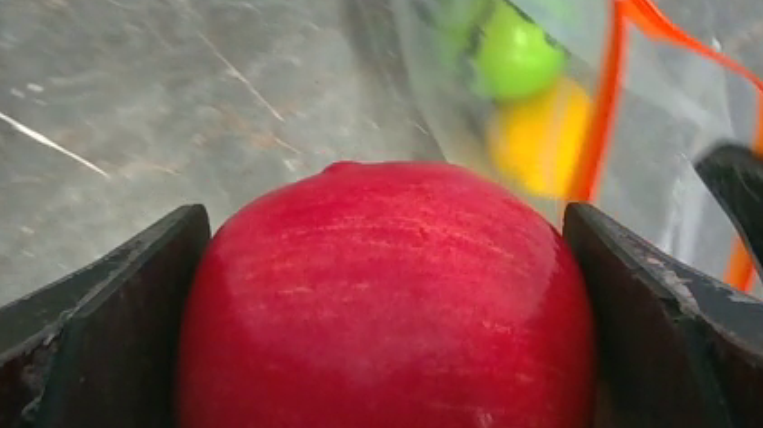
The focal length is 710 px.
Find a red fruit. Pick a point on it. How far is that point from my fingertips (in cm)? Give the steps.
Where the fingertips would meet: at (383, 214), depth ≈ 14.9 cm
Red fruit: at (386, 367), depth ≈ 9.2 cm
Forward = object depth - fingertip depth = 9.2 - 14.9 = -5.7 cm
Right of the fingertips ≈ 0.1 cm
Down from the fingertips ≈ 1.3 cm
Straight-line distance = √(forward² + right² + down²) = √((-5.7)² + 0.1² + 1.3²) = 5.8 cm
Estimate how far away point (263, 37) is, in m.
0.354
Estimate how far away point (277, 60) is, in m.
0.360
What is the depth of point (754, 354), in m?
0.072
